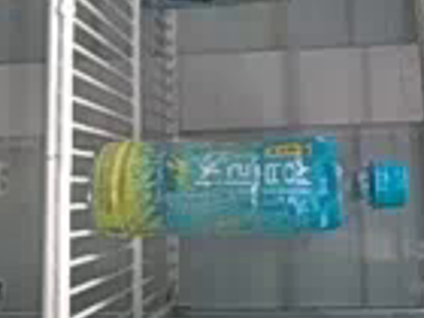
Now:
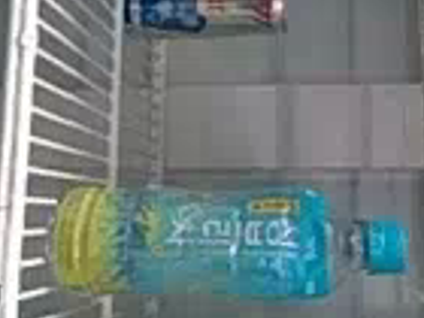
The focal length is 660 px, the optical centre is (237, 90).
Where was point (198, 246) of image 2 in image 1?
[223, 187]
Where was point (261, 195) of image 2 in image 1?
[277, 141]
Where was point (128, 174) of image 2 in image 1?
[149, 134]
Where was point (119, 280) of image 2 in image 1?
[154, 220]
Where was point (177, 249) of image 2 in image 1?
[204, 190]
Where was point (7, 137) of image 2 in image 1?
[52, 97]
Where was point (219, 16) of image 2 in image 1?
out of view
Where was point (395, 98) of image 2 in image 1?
[393, 58]
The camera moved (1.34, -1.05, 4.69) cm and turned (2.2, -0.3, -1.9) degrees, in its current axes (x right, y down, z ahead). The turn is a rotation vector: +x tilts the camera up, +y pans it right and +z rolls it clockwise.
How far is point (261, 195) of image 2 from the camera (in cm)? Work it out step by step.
Match in image 1: (277, 141)
Lens distortion: small
Corrected for the turn = (277, 141) rotated by (-2.2, 0.3, 1.9) degrees = (278, 168)
Disparity in y = 168 − 195 = -27 px
Pixels from centre = 168 − 90 = 78 px
Depth = (focal length × move down − pixels from centre × move ahead) / disparity = (660 × (-1.05) − 78 × 4.69) / (-27) = (-693 − 365.82) / (-27) = -1058.82 / (-27) = 39.2 cm
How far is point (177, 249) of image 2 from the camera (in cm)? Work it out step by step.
Match in image 1: (204, 190)
Lens distortion: small
Corrected for the turn = (204, 190) rotated by (-2.2, 0.3, 1.9) degrees = (204, 215)
Disparity in y = 215 − 249 = -34 px
Pixels from centre = 215 − 90 = 125 px
Depth = (focal length × move down − pixels from centre × move ahead) / disparity = (660 × (-1.05) − 125 × 4.69) / (-34) = (-693 − 586.25) / (-34) = -1279.25 / (-34) = 37.6 cm
